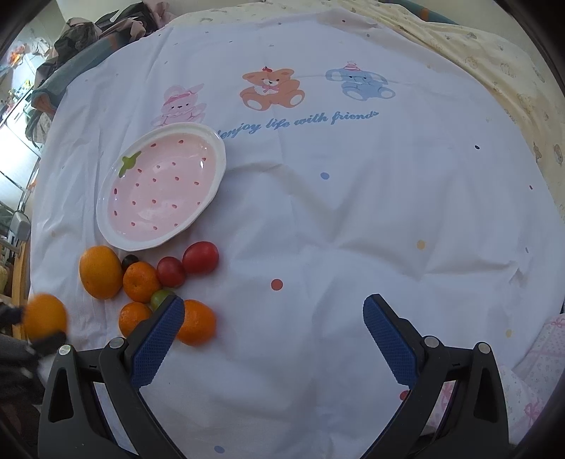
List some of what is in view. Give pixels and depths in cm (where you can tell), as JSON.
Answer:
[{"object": "yellowish patterned sheet", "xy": [494, 70]}, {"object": "white cloth", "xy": [352, 212], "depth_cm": 21.6}, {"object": "empty bowl", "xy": [105, 198], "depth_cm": 23.9}]

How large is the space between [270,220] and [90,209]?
275 millimetres

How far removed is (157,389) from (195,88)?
1.524ft

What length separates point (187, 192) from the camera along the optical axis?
254mm

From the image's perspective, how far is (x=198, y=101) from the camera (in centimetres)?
31.2

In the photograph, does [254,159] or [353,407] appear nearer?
[353,407]

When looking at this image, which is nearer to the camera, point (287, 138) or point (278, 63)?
point (287, 138)

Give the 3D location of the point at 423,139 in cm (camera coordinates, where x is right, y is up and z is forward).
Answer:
(21.6, 13.7, 23.8)

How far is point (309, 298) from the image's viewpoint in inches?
7.05

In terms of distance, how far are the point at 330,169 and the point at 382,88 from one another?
23.1 centimetres

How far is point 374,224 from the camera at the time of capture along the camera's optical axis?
0.681 feet

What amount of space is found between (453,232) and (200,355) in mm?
297

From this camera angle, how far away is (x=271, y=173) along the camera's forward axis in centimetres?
24.2

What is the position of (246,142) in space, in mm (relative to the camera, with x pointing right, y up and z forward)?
(-36, 119, 263)

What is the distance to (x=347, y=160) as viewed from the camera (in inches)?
9.37

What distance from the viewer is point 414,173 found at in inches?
8.70

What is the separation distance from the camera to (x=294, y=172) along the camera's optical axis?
23.8 centimetres

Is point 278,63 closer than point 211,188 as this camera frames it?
No
